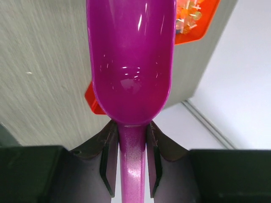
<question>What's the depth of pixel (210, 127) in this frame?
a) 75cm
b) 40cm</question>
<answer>a</answer>
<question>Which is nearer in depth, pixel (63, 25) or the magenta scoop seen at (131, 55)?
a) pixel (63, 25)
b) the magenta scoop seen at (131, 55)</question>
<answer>b</answer>
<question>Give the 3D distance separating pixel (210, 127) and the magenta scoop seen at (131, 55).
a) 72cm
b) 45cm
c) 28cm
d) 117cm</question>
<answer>a</answer>
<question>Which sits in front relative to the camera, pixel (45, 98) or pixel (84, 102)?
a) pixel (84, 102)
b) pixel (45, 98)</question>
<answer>b</answer>
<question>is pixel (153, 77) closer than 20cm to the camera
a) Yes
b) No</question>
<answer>a</answer>
